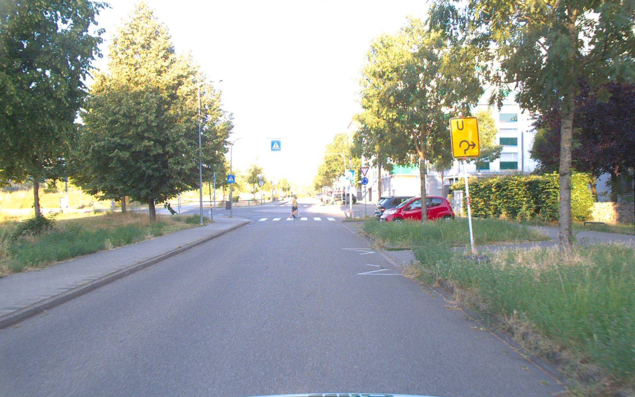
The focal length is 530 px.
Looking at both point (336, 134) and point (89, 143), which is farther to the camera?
point (336, 134)

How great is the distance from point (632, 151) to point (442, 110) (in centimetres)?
763

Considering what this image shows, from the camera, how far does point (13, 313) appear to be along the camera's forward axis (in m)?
6.93

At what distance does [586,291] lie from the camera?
18.3 feet

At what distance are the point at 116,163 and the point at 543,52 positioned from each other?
21.7m

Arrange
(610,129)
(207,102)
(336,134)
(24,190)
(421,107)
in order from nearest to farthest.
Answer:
(421,107) < (610,129) < (207,102) < (336,134) < (24,190)

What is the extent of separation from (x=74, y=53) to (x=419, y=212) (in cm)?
1694

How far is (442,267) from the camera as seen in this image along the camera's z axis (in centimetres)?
954

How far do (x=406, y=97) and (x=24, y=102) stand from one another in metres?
13.8

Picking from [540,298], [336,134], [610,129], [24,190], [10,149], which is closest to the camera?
[540,298]

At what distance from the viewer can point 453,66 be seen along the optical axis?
1086 cm

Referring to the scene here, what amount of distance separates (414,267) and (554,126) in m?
15.5

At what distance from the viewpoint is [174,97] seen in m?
27.9

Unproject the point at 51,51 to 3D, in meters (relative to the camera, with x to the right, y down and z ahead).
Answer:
(-5.20, -2.64, 10.26)

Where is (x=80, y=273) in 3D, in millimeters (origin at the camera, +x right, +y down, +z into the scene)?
(-4682, 1448, 10338)

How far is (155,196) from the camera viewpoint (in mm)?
27967

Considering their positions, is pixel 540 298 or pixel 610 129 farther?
pixel 610 129

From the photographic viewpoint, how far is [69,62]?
11288 mm

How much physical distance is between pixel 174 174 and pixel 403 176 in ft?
141

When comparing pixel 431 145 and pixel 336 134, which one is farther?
pixel 336 134

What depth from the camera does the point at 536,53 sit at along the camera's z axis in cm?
878

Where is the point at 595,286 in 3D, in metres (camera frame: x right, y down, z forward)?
(3.09, 0.98, 6.04)

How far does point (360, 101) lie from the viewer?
2204 centimetres
